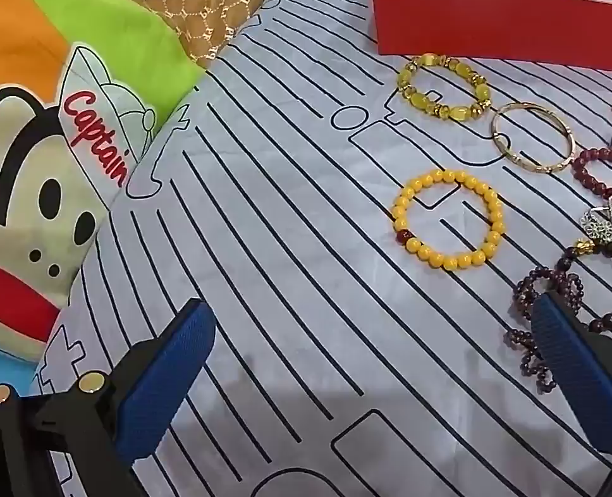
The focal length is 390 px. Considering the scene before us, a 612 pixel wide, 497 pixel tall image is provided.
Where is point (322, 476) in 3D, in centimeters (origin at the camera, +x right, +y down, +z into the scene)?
(0.3, 10.6, 15.7)

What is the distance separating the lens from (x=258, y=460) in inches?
6.58

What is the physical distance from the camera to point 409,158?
22.8 cm

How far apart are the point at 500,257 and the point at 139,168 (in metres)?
0.263

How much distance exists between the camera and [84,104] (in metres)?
0.238

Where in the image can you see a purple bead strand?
(524,294)

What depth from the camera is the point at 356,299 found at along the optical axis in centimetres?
19.6

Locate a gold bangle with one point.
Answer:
(533,136)

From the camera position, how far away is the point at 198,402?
0.614 ft

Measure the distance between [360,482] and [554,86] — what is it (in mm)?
285

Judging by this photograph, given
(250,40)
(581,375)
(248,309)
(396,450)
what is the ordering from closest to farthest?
(581,375), (396,450), (248,309), (250,40)

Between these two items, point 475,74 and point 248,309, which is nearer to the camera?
point 248,309

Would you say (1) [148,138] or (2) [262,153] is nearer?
(2) [262,153]

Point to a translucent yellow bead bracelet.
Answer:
(442, 88)

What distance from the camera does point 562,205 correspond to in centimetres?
18.8

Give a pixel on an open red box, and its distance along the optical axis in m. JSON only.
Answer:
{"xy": [507, 28], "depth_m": 0.228}

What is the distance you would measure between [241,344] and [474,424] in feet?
0.394

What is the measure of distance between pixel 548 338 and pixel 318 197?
16.1 centimetres

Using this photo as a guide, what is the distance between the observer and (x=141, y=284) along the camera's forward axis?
229 mm

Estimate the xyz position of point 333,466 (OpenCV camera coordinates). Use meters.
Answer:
(0.008, 0.101, 0.159)

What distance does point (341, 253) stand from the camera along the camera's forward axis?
210mm
